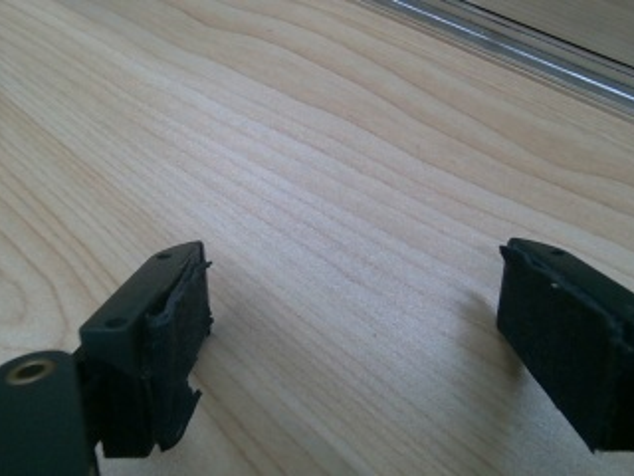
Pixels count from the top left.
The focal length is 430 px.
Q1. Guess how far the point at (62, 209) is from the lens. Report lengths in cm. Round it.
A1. 12

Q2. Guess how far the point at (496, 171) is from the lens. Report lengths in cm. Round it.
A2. 13

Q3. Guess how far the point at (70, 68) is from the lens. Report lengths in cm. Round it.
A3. 15

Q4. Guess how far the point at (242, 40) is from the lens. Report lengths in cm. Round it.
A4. 16

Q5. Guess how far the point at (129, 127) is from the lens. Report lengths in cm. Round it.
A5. 14

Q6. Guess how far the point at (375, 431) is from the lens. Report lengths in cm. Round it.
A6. 9

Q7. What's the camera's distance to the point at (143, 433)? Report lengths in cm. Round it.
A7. 6

